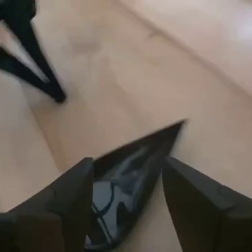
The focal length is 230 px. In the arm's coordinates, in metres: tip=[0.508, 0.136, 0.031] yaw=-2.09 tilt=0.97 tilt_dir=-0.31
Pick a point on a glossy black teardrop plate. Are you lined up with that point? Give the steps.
Glossy black teardrop plate: at (132, 168)
Where the gripper would land if lowered vertically: (140, 186)
Error right in the image ≈ -0.004 m
Error up in the image ≈ 0.011 m
Image right, in the arm's axes = (cos(yaw), sin(yaw)) = (cos(-2.09), sin(-2.09)) = (-0.496, -0.868)
Image up, in the arm's axes = (-sin(yaw), cos(yaw)) = (0.868, -0.496)
Move = error right × image right + error up × image up = -0.004 × (-0.496, -0.868) + 0.011 × (0.868, -0.496) = (0.012, -0.002) m
Goal = tip + move = (0.508, 0.136) + (0.012, -0.002) = (0.520, 0.134) m
Length of the move = √(0.012² + (-0.002)²) = 0.012 m
Lined up (within 0.02 m)? 0.012 < 0.02, so yes
